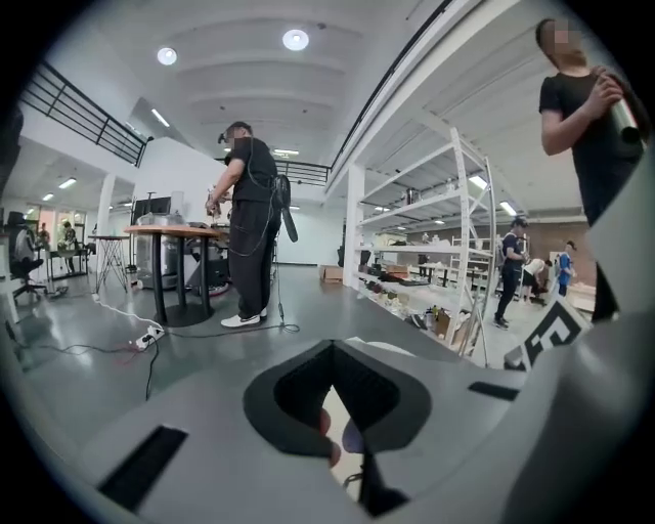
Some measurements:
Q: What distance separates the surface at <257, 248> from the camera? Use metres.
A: It's 1.037 metres away.
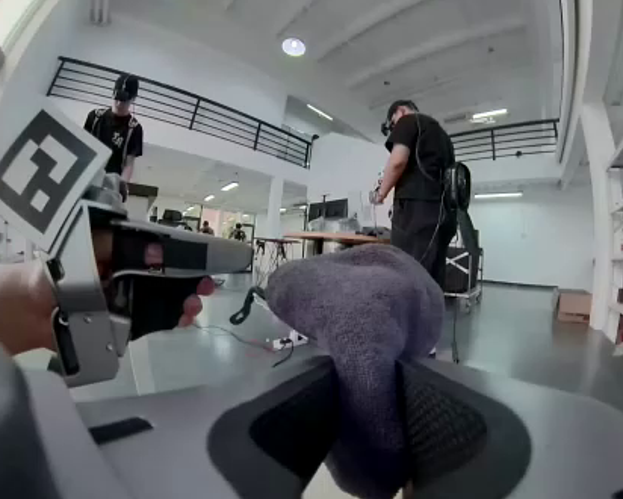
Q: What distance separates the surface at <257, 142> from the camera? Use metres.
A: It's 5.340 metres away.
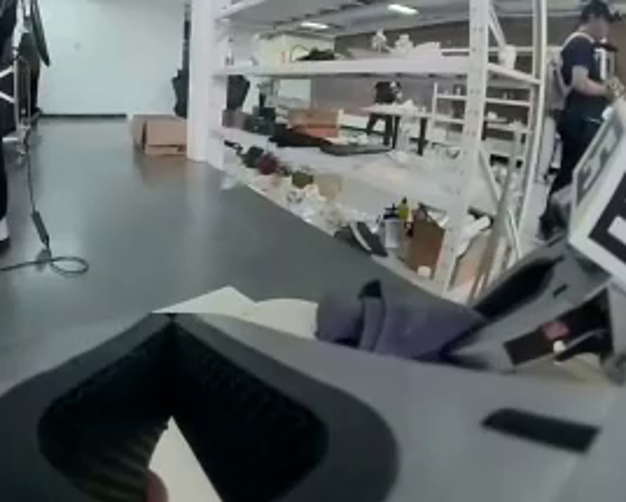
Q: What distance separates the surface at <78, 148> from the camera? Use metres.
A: It's 2.514 metres away.
